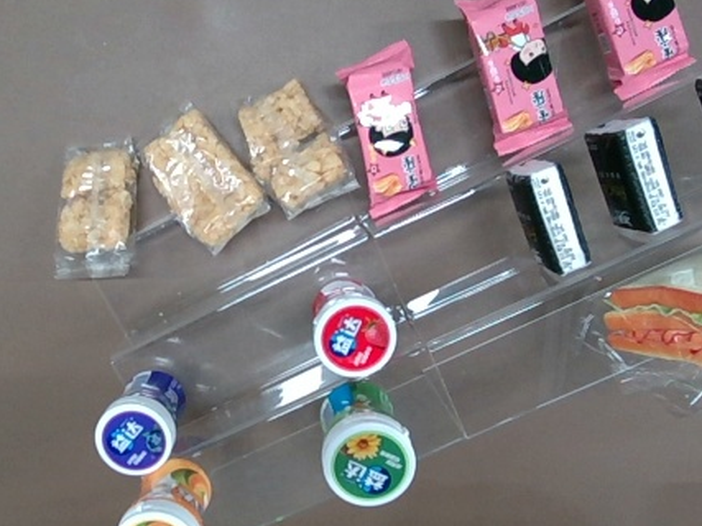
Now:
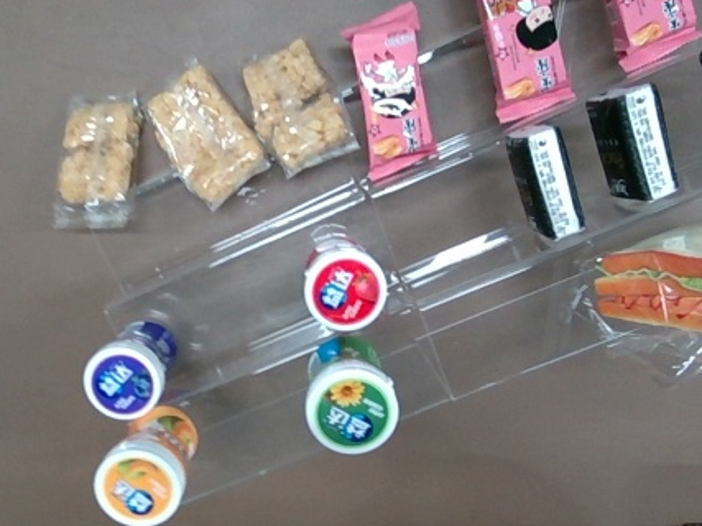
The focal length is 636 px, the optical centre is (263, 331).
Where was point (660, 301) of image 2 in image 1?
[672, 336]
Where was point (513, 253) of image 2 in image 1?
[520, 288]
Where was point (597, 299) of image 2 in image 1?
[607, 333]
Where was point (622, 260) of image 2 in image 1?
[631, 295]
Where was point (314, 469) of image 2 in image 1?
[327, 504]
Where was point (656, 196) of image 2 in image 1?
[661, 227]
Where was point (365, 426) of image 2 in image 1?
[383, 478]
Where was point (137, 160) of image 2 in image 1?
[136, 206]
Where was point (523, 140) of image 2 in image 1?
[525, 178]
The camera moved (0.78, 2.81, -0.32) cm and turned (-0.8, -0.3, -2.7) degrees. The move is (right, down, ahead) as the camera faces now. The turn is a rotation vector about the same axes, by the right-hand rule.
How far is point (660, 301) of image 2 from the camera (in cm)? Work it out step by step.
In image 1: (672, 336)
Lens distortion: small
With the camera's turn undone = (672, 336) rotated by (0.8, 0.3, 2.7) degrees = (676, 347)
Shift in y = 347 - 301 = 46 px
Pixels from centre = 347 - 331 = 16 px
Depth = (focal length * move down - pixels from centre * move ahead) / shift = (636 * 2.81 - 16 * (-0.32)) / 46 = (1787.16 - (-5.12)) / 46 = 1792.28 / 46 = 39.0 cm
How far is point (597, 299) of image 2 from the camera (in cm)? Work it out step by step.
In image 1: (607, 333)
Lens distortion: small
With the camera's turn undone = (607, 333) rotated by (0.8, 0.3, 2.7) degrees = (611, 340)
Shift in y = 340 - 299 = 41 px
Pixels from centre = 340 - 331 = 9 px
Depth = (focal length * move down - pixels from centre * move ahead) / shift = (636 * 2.81 - 9 * (-0.32)) / 41 = (1787.16 - (-2.88)) / 41 = 1790.04 / 41 = 43.7 cm
